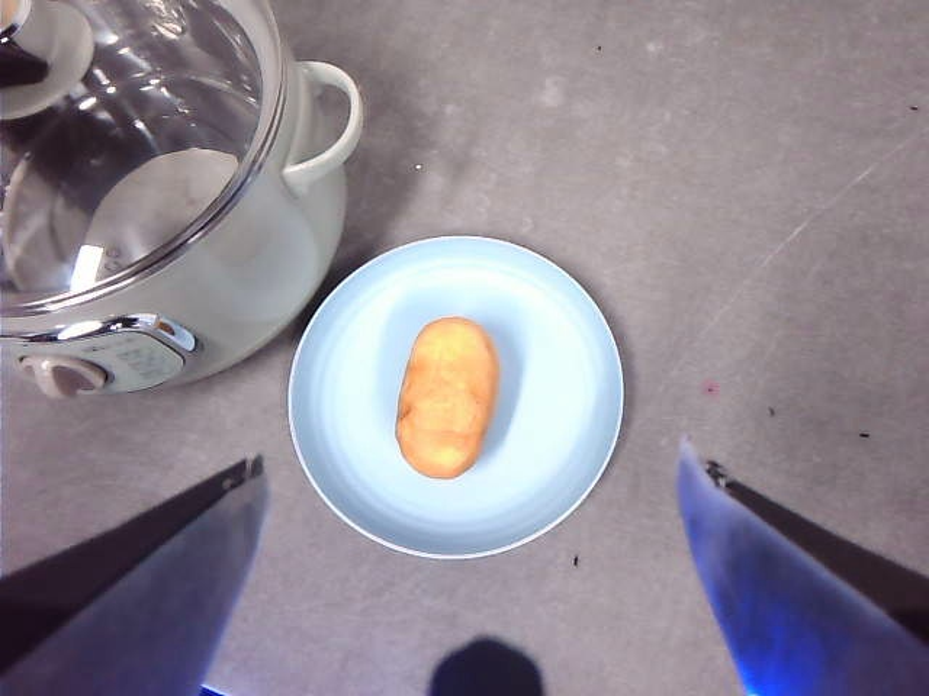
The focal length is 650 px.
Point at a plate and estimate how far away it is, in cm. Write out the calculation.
Position in the image: (558, 350)
Endpoints: (288, 398), (623, 398)
Span in pixels = 623 - 288 = 335 px
Actual span ~ 20.1 cm
Distance from the camera = focal length * actual span / span in pixels = 650 * 20.1 / 335 = 39.0 cm
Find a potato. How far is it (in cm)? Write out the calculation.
Position in the image: (446, 396)
Endpoints: (429, 476), (466, 319)
Span in pixels = sqrt((466 - 429)**2 + (476 - 319)**2) = 161 px
Actual span ~ 9.0 cm
Distance from the camera = focal length * actual span / span in pixels = 650 * 9.0 / 161 = 36.3 cm
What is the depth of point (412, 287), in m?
0.432
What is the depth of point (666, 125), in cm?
47.5
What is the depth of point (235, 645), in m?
0.069
